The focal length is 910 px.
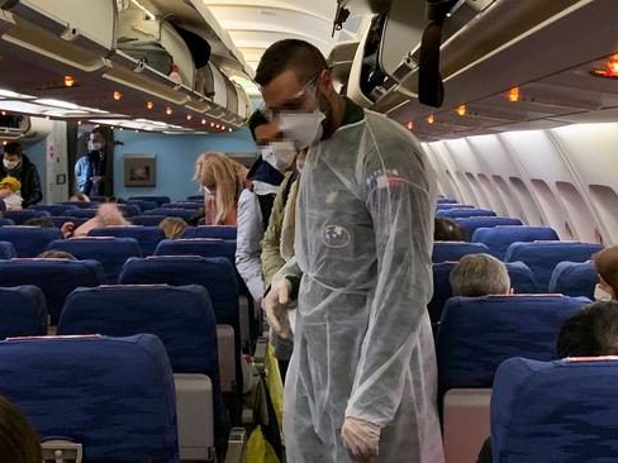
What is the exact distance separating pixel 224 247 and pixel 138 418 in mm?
3473

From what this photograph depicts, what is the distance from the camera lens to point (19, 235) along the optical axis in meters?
7.60

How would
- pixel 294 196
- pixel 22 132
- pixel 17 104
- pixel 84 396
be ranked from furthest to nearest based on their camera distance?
pixel 22 132 > pixel 17 104 > pixel 294 196 > pixel 84 396

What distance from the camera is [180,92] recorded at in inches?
453

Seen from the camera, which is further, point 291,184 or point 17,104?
point 17,104

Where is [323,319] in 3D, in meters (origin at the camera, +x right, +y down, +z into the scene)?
(0.04, 0.26, 2.68)

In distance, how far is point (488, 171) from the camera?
14715mm

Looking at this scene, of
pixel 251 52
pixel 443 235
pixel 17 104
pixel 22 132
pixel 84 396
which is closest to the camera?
pixel 84 396

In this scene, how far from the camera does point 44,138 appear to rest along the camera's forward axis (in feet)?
65.8

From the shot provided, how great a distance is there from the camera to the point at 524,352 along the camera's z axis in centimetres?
356

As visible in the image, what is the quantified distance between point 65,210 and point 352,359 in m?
11.1

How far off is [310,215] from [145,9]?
894 cm

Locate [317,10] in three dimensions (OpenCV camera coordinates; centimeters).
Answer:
(19, -499, 2064)

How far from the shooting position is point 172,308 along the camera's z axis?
12.6 ft

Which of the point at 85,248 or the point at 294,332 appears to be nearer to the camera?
the point at 294,332

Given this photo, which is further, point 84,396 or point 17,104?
point 17,104

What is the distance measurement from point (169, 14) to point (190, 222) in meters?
3.54

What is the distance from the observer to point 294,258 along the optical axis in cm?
310

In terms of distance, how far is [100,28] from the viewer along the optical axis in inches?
268

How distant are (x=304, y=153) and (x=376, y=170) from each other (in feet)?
2.46

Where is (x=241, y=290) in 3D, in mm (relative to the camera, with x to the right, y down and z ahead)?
(-472, 410, 6369)

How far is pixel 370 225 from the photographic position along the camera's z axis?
2650 millimetres

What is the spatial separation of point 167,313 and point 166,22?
349 inches
